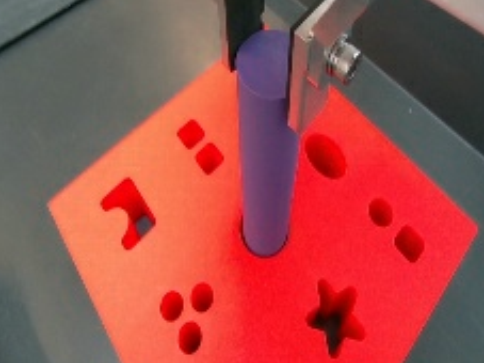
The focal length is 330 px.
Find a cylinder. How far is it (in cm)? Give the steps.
Location: (269, 148)
Endpoints: (239, 143), (297, 142)
Span in pixels = sqrt((297 - 239)^2 + (143 - 142)^2) = 58 px
True span: about 2.9 cm
Depth = focal length * true span / span in pixels = 330 * 2.9 / 58 = 16.5 cm
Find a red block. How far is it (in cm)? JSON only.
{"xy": [201, 327], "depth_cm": 21.1}
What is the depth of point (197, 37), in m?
0.402
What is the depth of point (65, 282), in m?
0.273
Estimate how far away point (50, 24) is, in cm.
41.3
